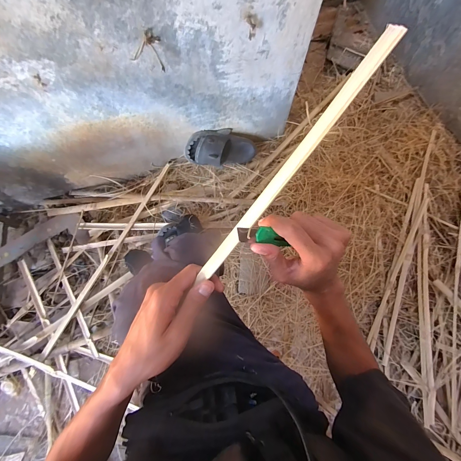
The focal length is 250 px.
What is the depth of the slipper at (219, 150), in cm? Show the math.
Opposite edges: (184, 152), (255, 146)
Physical size parallel to the image plane: about 26.9 cm
Size in the image = sqrt((255 - 184)^2 + (152 - 146)^2) = 71 px
Distance = focal length * physical size / size in the image = 250 * 26.9 / 71 = 94.7 cm
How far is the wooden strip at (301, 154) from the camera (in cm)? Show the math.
Opposite edges: (399, 26), (200, 281)
Physical size parallel to the image plane: about 31.9 cm
Size in the image = sqrt((399 - 200)^2 + (281 - 26)^2) = 323 px
Distance = focal length * physical size / size in the image = 250 * 31.9 / 323 = 24.7 cm
